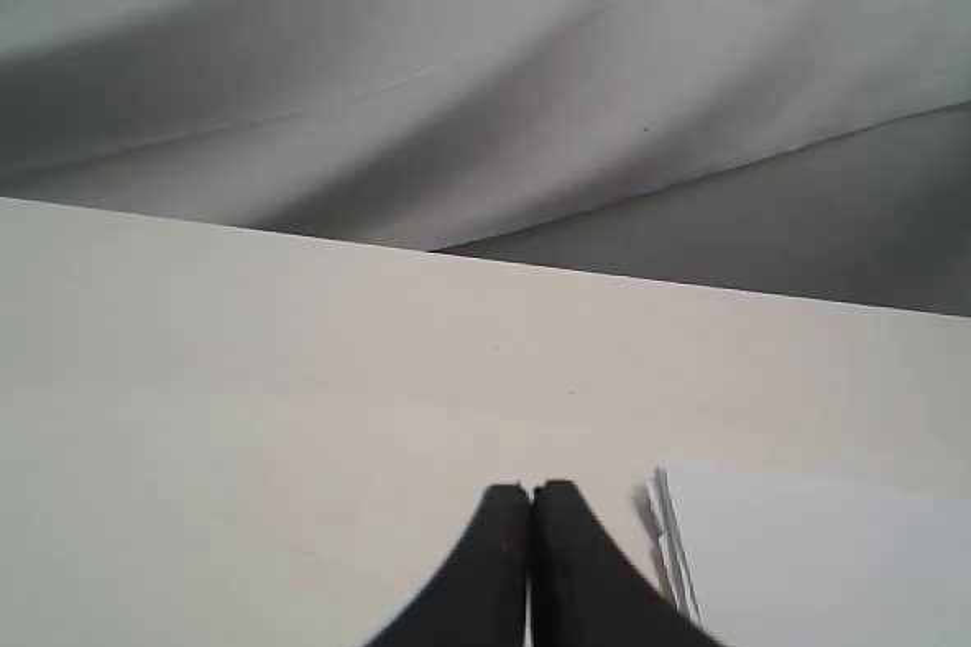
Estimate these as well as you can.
- Q: how far are the fingertips from the paper seen at <896, 606>?
- about 13.8 inches
